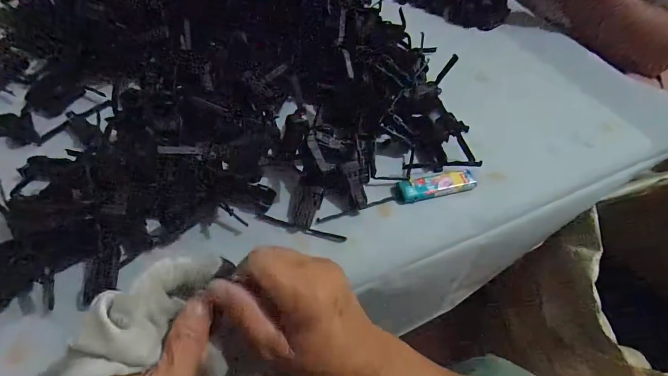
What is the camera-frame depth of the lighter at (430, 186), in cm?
36.0
